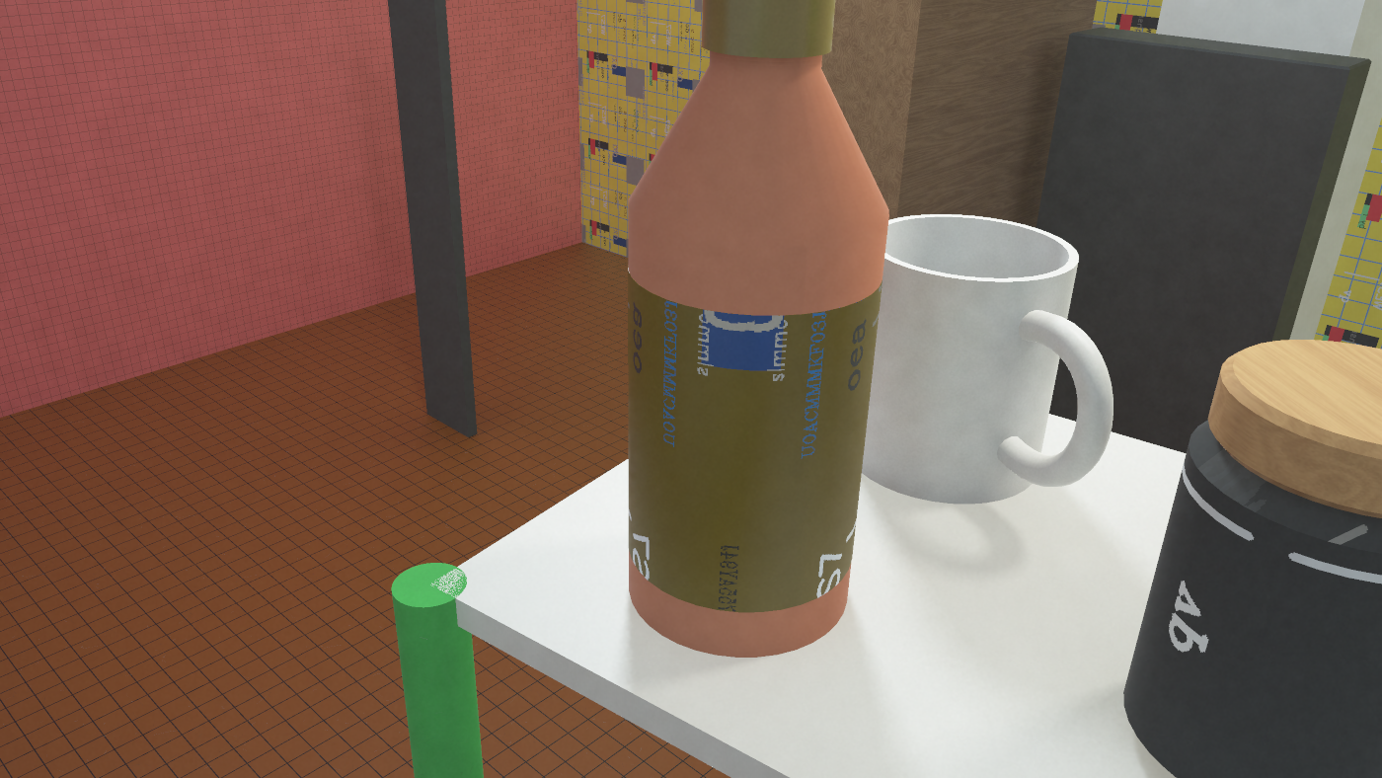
### Compute the depth of the mug at (978,362) in camera coordinates. (in cm) Digits only.
33.4

### From the camera, how far is point (339,262) (cm)? Digits only.
384.5

### How far is the mug at (978,362) located from point (339,262) (cm)? Digits only.
378.8

### Tell me: point (40,198) or the bottle at (751,343), which is nearer the camera?
bottle at (751,343)

